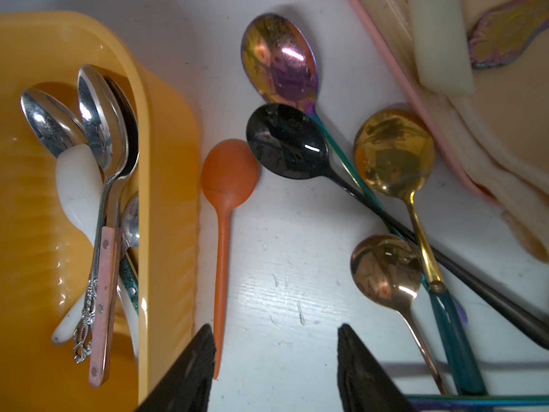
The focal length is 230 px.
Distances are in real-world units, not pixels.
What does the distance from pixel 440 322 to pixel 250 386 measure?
14.2 cm

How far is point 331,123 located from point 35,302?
10.85 inches

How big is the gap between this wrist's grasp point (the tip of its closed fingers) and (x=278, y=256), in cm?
7.0

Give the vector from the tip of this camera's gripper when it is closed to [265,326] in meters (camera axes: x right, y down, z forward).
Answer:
(-0.006, 0.034, 0.077)

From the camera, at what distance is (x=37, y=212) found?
0.189m

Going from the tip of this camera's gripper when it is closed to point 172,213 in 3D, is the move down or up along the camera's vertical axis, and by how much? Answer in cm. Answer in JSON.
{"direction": "up", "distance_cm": 4.6}

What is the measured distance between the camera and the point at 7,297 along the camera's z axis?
0.178 metres

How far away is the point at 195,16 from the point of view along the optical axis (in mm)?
156

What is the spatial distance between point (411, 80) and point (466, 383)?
0.163m

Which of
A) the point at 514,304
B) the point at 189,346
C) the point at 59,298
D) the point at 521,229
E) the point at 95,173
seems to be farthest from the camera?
the point at 59,298

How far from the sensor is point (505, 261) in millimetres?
134

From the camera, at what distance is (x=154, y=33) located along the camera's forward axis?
164mm

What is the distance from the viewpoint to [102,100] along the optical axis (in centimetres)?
14.0

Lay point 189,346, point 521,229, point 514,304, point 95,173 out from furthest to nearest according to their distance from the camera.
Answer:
point 95,173
point 514,304
point 521,229
point 189,346

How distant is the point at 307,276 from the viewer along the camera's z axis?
16.1 cm

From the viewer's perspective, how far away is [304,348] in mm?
168

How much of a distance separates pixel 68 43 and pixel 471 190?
0.226 meters

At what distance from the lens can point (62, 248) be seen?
0.204 m

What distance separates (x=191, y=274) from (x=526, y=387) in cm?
21.8

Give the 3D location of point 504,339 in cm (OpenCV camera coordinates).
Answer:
(13.6, 7.4, 13.9)

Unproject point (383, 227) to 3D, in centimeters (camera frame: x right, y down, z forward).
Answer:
(6.9, 1.2, 14.7)

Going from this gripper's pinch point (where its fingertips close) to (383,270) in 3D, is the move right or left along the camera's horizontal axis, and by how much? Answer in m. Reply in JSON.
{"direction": "right", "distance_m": 0.060}

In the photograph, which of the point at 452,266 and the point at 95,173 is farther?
the point at 95,173

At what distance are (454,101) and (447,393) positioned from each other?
0.528 ft

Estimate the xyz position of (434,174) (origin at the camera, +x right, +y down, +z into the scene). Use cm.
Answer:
(9.4, -1.7, 13.7)

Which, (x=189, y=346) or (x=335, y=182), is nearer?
(x=189, y=346)

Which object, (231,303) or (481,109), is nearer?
(481,109)
